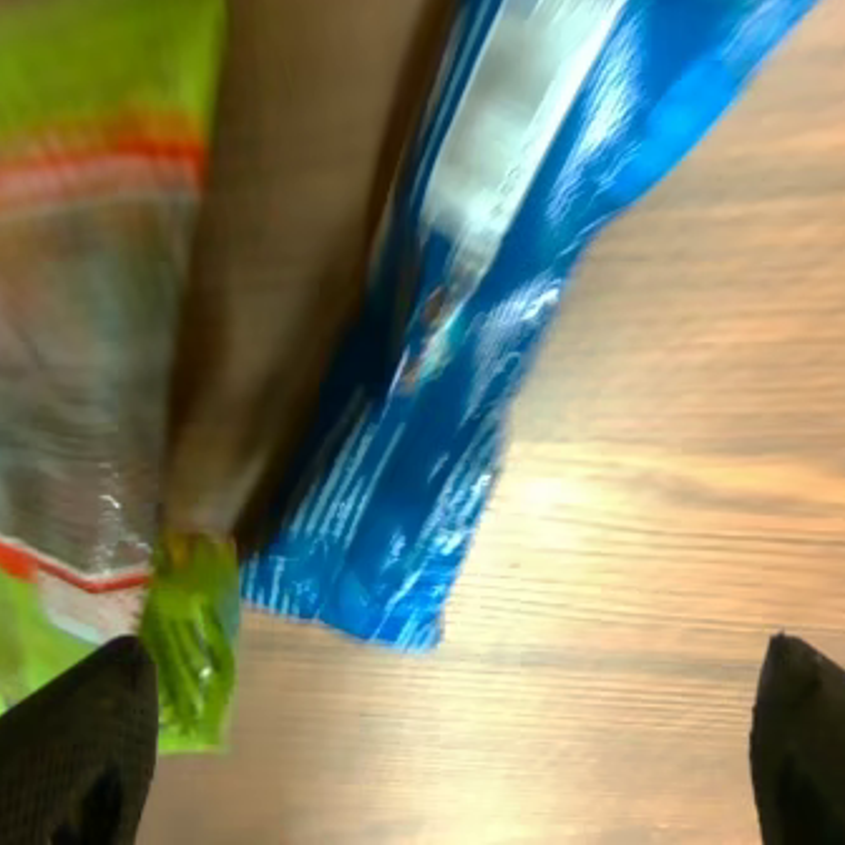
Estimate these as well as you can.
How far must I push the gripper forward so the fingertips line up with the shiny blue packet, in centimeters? 6.0
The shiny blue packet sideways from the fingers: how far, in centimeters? 2.6 right
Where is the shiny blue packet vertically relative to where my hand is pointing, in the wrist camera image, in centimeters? 6.7 up
